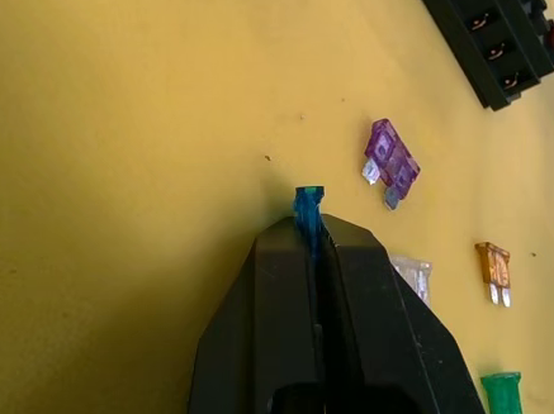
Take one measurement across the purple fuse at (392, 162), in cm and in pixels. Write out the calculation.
True size ≈ 2.2 cm
Edges: (374, 122), (407, 194)
Size in the image = √((407 - 374)² + (194 - 122)²) = 79 px
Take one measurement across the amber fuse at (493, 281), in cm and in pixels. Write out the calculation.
True size ≈ 2.0 cm
Edges: (492, 243), (494, 303)
Size in the image = √((494 - 492)² + (303 - 243)²) = 60 px
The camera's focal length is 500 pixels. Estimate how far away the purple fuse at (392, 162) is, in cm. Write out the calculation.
Depth = focal length × true size / size in the image = 500 × 2.2 / 79 = 13.9 cm
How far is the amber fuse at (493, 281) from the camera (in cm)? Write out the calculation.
Depth = focal length × true size / size in the image = 500 × 2.0 / 60 = 16.7 cm
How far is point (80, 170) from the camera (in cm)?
7.3
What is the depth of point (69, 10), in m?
0.079
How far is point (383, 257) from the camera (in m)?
0.078
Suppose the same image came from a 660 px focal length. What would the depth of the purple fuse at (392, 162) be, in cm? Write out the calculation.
Depth = focal length × true size / size in the image = 660 × 2.2 / 79 = 18.4 cm
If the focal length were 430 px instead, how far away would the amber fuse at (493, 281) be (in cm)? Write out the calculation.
Depth = focal length × true size / size in the image = 430 × 2.0 / 60 = 14.3 cm
